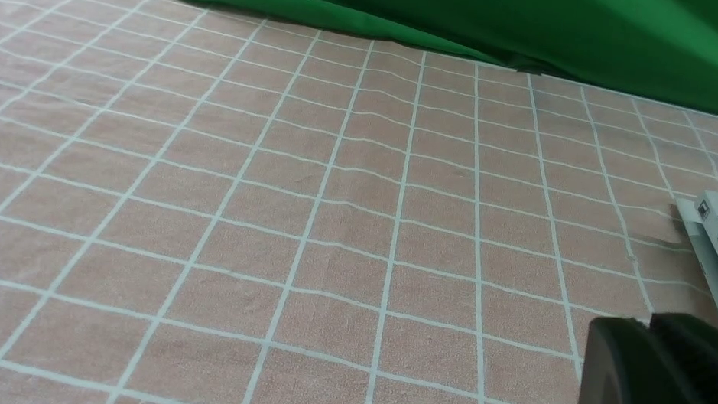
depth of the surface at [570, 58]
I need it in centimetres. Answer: about 63.7 centimetres
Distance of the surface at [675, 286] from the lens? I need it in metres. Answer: about 0.424 metres
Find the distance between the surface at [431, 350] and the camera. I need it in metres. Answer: about 0.348 metres
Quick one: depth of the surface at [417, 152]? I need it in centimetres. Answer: about 50.5 centimetres
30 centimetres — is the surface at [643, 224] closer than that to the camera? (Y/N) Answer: N
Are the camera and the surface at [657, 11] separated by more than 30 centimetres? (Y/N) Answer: Y
